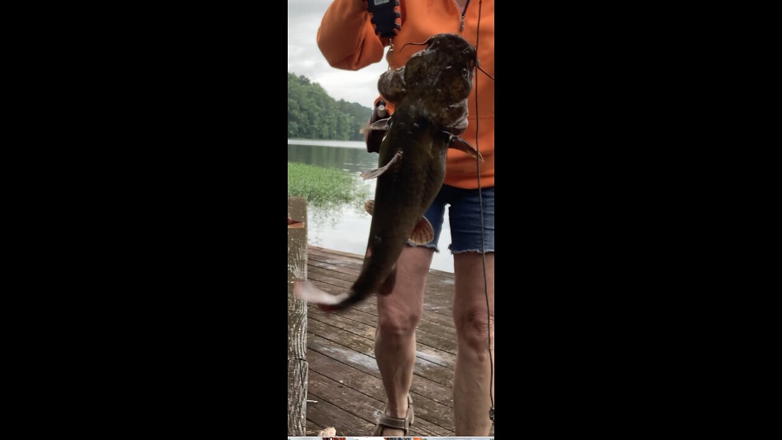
- Checking: how far is the wooden post from my camera right now?
- 2.14 meters
- Of the surface at [403, 330] and the large flathead catfish at [410, 161], which sits deeper in the scene?
- the surface at [403, 330]
- please estimate depth for the denim shorts
- 2.03 meters
